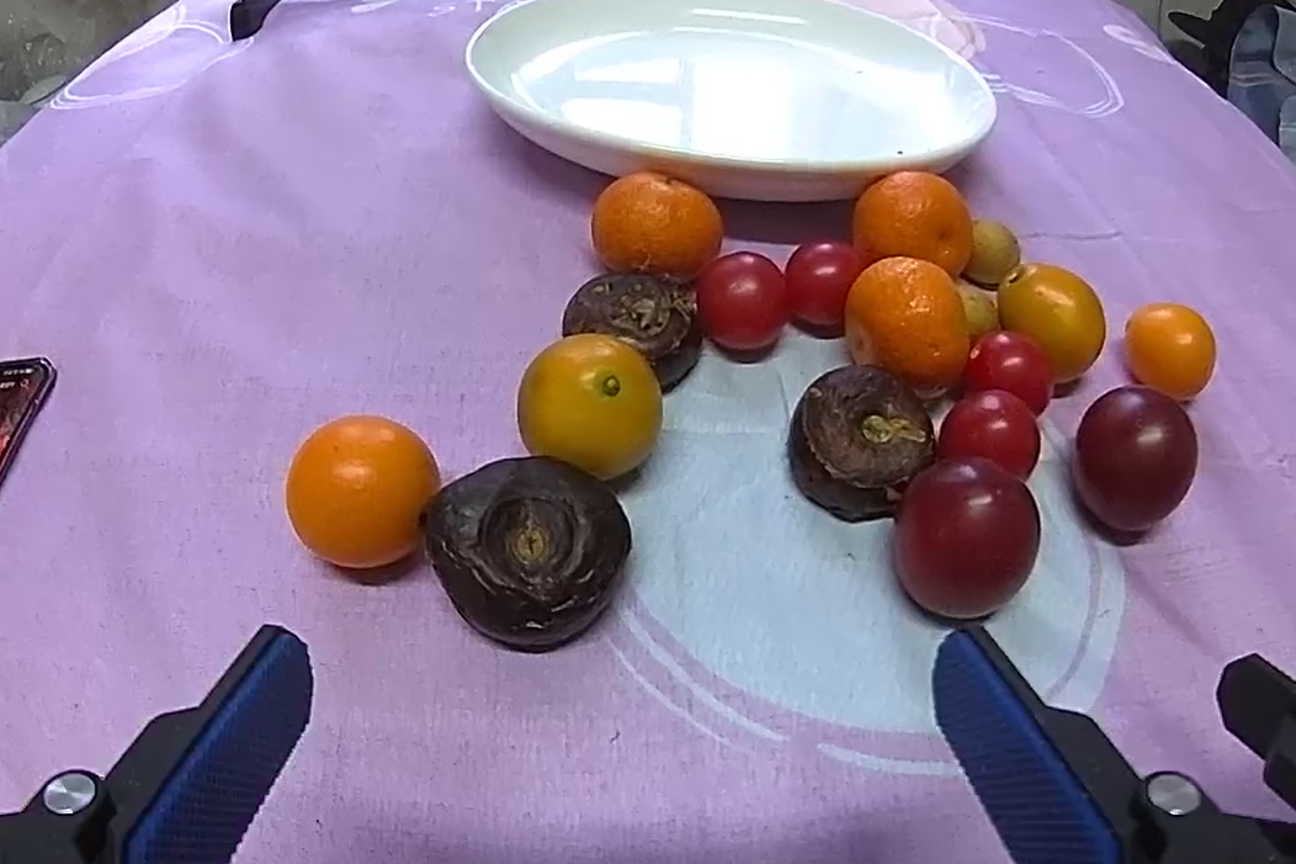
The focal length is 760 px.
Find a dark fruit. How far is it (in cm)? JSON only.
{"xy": [524, 544], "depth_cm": 16.6}
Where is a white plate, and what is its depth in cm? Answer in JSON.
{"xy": [750, 93], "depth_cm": 35.2}
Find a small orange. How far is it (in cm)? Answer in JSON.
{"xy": [360, 476], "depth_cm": 16.8}
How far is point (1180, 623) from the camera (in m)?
0.169
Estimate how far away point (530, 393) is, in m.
0.185
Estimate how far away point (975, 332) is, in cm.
22.2
